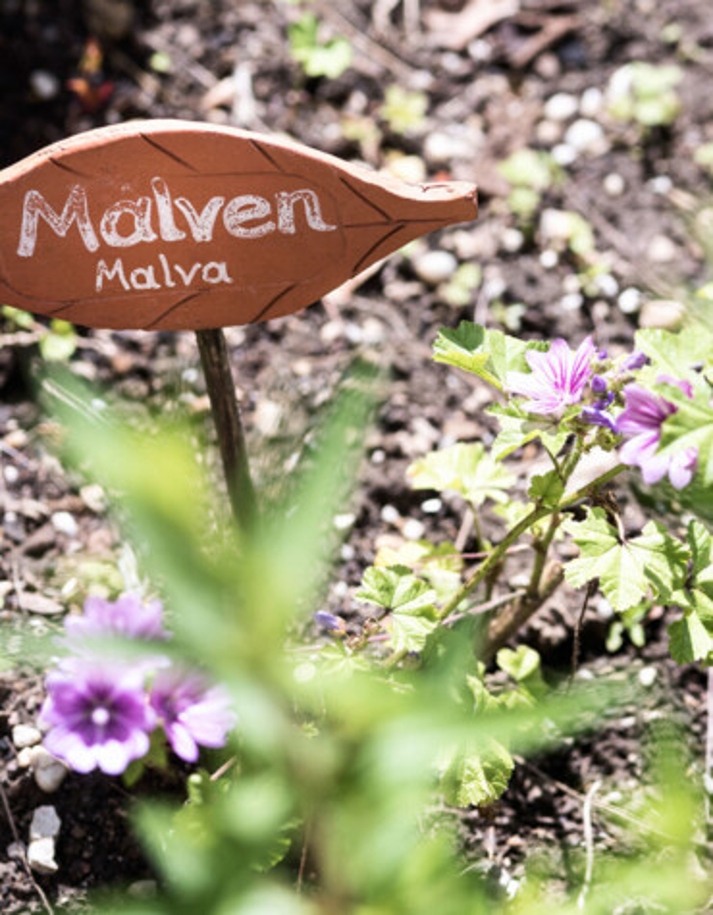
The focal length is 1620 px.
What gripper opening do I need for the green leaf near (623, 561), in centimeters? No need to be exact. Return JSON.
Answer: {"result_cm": 4}
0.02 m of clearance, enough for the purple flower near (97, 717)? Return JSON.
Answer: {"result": false}
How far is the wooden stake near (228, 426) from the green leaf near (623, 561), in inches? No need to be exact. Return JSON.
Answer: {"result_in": 7}
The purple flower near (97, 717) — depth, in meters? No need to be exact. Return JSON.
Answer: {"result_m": 0.54}
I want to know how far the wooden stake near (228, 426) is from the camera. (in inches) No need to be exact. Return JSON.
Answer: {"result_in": 25}
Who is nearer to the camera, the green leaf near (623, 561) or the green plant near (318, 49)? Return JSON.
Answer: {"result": "green leaf"}
